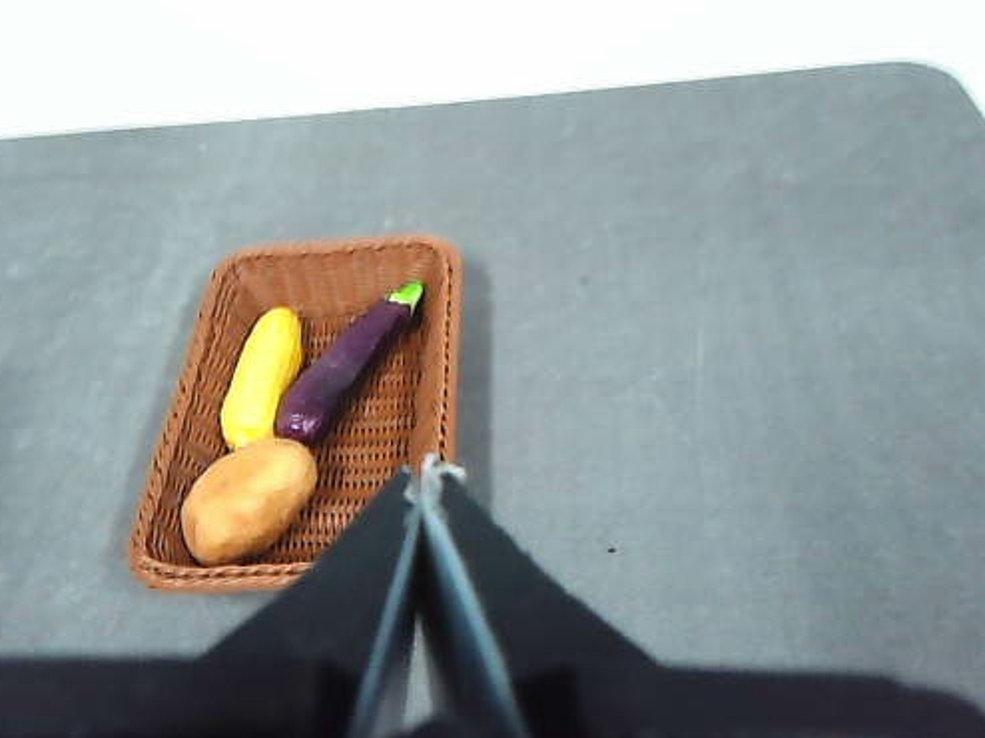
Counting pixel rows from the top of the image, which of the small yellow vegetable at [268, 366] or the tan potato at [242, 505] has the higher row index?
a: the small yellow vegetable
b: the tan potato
b

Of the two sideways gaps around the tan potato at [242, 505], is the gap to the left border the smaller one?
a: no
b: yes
b

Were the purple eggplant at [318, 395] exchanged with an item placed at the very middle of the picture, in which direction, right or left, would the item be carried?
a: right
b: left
b

